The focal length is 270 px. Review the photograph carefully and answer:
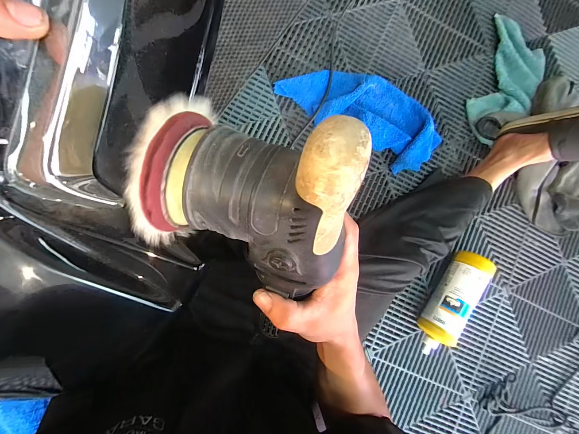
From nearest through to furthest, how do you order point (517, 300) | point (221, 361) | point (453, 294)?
1. point (221, 361)
2. point (453, 294)
3. point (517, 300)

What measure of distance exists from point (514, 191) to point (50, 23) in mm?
870

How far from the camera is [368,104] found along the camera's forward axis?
2.028 ft

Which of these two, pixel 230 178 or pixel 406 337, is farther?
pixel 406 337

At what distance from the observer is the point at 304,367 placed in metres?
0.413

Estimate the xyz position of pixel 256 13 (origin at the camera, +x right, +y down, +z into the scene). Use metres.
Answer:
(-0.076, -0.461, 0.601)

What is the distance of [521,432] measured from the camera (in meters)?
0.656

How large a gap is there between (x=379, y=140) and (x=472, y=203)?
242 millimetres

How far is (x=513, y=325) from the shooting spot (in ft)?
2.174

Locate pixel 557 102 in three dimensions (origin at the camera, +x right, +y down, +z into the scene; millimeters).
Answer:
(627, -268, 621)

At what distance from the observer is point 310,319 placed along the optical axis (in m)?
0.224

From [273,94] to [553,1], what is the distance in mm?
833

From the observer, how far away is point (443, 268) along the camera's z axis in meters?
0.650

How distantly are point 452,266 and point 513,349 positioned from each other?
28.7 centimetres

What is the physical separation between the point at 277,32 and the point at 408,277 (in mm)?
610

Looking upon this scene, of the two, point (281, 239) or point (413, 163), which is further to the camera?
point (413, 163)

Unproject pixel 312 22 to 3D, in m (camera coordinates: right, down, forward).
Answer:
(0.055, -0.463, 0.634)

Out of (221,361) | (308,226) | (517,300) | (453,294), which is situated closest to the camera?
(308,226)

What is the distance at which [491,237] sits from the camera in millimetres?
670

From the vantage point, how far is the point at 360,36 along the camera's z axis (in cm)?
65.5

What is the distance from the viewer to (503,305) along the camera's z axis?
658mm

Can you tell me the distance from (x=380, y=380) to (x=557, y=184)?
0.643 metres

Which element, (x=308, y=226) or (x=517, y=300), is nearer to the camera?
(x=308, y=226)
